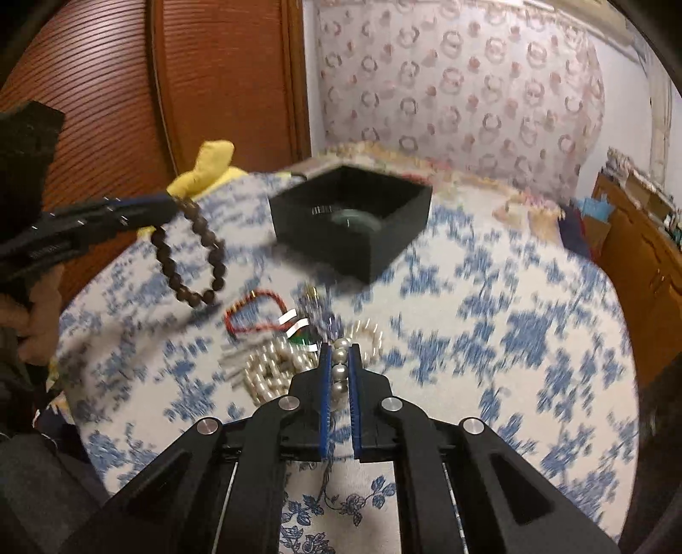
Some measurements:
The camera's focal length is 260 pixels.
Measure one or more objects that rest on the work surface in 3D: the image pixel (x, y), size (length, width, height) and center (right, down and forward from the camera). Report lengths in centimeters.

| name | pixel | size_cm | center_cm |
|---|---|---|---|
| silver jewelry | [316, 308] | [7.0, 2.8, 1.7] | [-1.8, 2.6, 20.8] |

